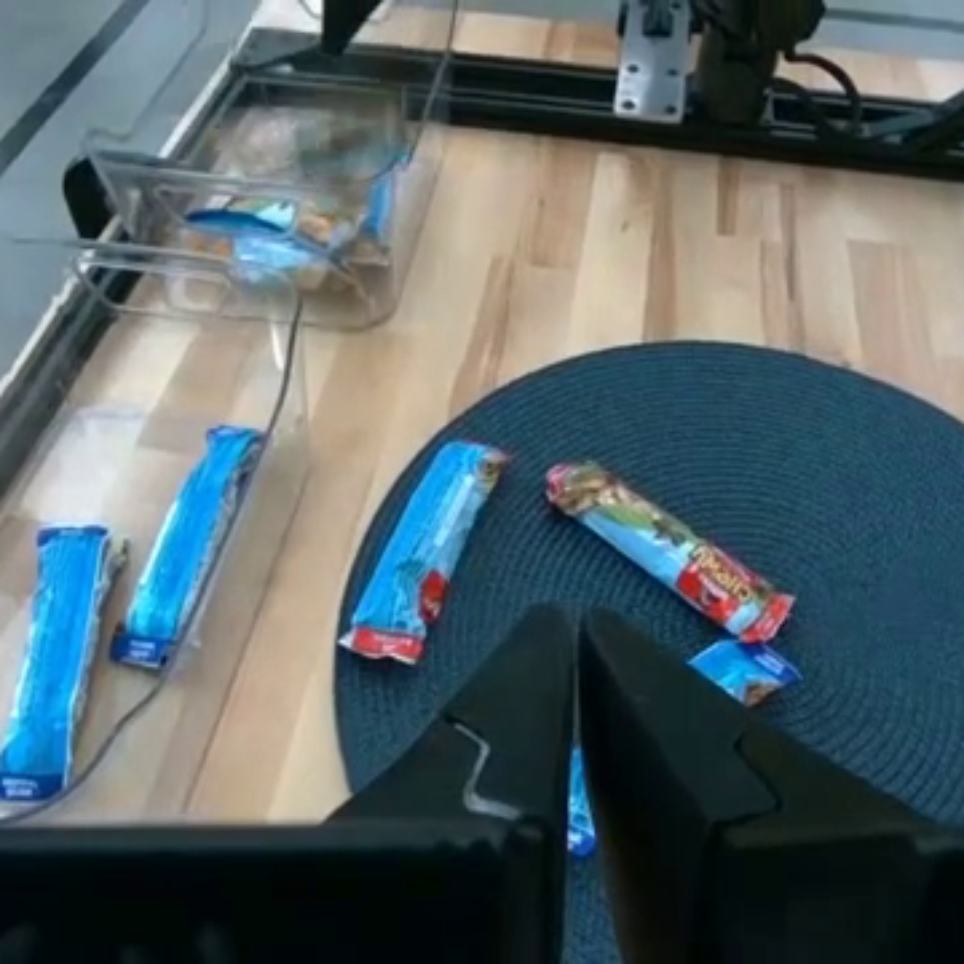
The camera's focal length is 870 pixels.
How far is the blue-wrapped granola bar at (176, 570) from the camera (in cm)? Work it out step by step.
Actual span ~ 12.3 cm
Opposite edges: (137, 664), (238, 428)
Span in pixels = sqrt((238 - 137)**2 + (664 - 428)**2) = 257 px
Distance from the camera = focal length * actual span / span in pixels = 870 * 12.3 / 257 = 41.6 cm
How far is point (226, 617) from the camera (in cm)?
40.2
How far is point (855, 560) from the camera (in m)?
0.425
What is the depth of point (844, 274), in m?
0.557
